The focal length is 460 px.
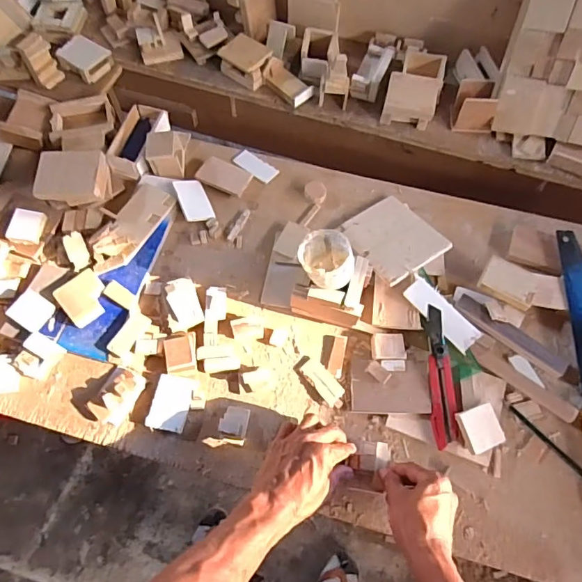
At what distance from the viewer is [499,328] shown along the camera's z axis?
65.9 cm

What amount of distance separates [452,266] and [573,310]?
17.6 cm

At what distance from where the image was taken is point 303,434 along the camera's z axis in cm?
54.1

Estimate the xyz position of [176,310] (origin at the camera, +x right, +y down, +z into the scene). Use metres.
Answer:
(-0.165, 0.028, 0.668)

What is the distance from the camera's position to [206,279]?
0.713 meters

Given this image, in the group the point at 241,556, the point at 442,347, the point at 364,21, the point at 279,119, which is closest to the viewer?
the point at 241,556

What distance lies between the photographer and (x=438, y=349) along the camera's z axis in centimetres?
63.2

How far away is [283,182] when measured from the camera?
0.784 metres

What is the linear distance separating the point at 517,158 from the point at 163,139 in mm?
587

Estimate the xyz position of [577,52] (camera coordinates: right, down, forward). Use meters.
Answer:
(0.425, -0.354, 0.688)

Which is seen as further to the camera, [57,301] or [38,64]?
[38,64]

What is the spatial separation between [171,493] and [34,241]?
2.834ft

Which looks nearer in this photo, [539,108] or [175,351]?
[175,351]

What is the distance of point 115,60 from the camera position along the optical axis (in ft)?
2.859

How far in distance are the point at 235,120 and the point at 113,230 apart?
447mm

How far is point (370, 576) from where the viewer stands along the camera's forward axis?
3.966 feet

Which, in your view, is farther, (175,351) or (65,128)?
(65,128)

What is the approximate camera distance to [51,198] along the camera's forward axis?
2.354 ft

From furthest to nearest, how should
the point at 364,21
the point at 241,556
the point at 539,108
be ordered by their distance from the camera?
the point at 364,21 > the point at 539,108 > the point at 241,556

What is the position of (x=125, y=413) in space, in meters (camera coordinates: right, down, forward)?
(-0.223, 0.165, 0.626)

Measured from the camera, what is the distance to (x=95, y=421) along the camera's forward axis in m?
0.628

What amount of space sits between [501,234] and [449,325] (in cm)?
19.9

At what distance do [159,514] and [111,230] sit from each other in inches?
35.71
